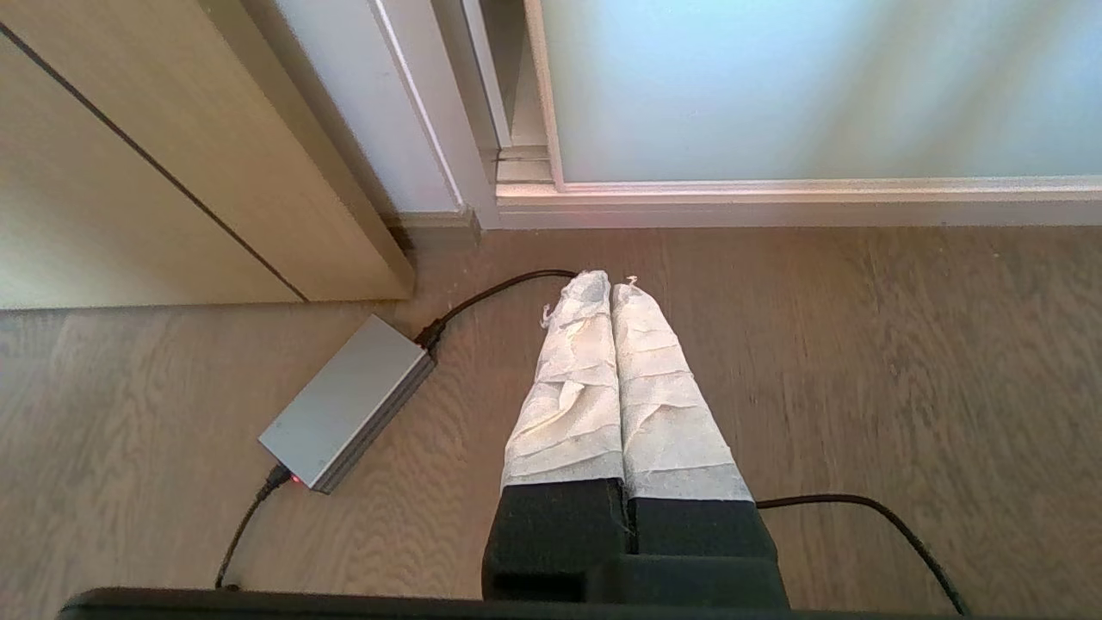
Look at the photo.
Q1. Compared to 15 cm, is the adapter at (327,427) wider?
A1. no

